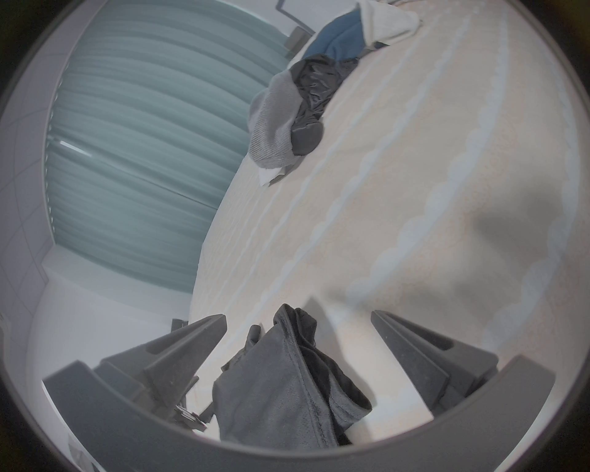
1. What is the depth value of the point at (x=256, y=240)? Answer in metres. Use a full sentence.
The point at (x=256, y=240) lies at roughly 0.294 metres from the camera.
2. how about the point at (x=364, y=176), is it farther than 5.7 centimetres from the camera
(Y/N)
Y.
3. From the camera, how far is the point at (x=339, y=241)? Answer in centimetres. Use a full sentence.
The point at (x=339, y=241) has a depth from the camera of 13.9 centimetres.
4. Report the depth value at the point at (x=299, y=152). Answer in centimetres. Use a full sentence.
The distance between the lens and the point at (x=299, y=152) is 24.4 centimetres.
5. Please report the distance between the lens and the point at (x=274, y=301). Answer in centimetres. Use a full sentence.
The point at (x=274, y=301) lies at roughly 18.8 centimetres from the camera.
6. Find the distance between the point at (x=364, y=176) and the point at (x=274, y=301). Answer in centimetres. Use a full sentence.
The actual distance between the point at (x=364, y=176) and the point at (x=274, y=301) is close to 17.1 centimetres.
